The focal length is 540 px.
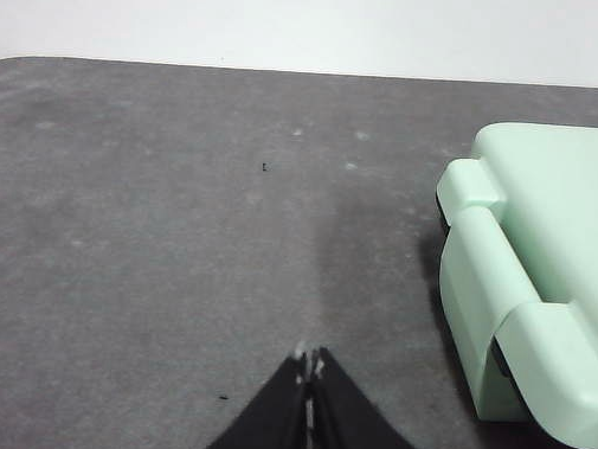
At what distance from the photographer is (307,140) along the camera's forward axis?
0.509 meters

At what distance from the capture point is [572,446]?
169mm

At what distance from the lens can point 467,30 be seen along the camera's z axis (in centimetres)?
65.0

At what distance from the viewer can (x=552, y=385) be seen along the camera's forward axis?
0.173 m

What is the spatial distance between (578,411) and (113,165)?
15.02 inches

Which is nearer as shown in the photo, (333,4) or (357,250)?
(357,250)

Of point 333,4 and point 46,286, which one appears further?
point 333,4

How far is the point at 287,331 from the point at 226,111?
1.072 ft

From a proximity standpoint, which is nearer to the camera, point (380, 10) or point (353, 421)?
point (353, 421)

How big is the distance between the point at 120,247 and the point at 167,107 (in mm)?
251

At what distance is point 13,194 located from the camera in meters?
0.395

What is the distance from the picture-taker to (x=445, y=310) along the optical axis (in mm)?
295

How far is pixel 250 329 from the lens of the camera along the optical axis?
291mm

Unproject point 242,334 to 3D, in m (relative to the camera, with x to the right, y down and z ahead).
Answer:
(-0.031, 0.059, 0.288)

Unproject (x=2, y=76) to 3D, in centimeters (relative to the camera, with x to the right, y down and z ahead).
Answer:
(-32.9, -16.5, 61.3)

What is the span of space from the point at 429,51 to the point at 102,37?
15.58 inches

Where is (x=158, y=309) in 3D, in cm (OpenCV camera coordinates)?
(-7.9, 4.8, 30.1)

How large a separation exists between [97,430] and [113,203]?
195mm

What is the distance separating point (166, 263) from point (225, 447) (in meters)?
0.267

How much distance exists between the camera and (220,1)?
2.090ft

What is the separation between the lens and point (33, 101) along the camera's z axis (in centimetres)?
55.2

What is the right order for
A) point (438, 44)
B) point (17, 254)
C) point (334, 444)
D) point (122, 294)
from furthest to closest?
point (438, 44), point (17, 254), point (122, 294), point (334, 444)

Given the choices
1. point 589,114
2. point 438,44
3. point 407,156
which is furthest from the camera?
point 438,44
